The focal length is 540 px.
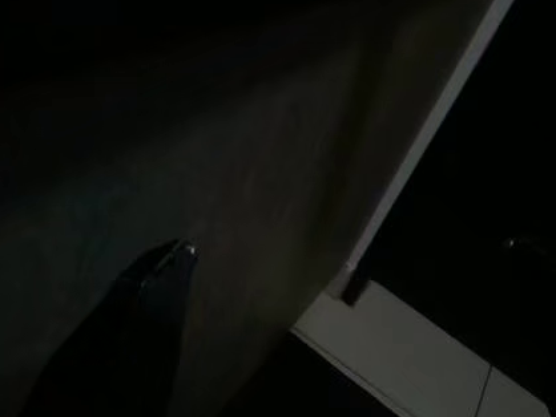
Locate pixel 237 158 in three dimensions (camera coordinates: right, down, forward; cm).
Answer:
(-2.3, -2.9, 31.2)

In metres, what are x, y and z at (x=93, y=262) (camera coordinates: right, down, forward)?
(-0.078, 0.023, 0.238)

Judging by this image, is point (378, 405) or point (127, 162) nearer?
point (127, 162)

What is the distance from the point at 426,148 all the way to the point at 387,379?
511 mm

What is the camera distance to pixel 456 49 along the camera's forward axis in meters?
0.781

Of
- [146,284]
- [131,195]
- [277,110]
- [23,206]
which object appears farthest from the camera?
[277,110]

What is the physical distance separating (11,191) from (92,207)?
0.155ft

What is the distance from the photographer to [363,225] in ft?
3.333

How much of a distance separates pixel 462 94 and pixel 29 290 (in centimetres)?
80.1

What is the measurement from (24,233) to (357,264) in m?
1.022

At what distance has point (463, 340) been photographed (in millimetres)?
1141

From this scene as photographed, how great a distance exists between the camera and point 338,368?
1082mm

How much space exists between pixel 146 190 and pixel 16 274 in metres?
0.064

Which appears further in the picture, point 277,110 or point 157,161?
point 277,110

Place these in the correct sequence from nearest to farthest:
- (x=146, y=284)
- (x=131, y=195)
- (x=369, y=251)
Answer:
(x=146, y=284) → (x=131, y=195) → (x=369, y=251)

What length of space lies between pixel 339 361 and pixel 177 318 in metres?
1.052

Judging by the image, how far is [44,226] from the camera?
0.628ft

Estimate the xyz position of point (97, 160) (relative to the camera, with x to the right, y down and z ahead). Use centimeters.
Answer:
(-6.3, -1.7, 19.3)

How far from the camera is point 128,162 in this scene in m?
0.211

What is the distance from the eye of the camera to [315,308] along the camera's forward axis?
1.207 meters

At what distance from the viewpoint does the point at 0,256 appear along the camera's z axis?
0.598 feet

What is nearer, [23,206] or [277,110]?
[23,206]

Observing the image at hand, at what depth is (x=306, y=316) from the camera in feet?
3.831
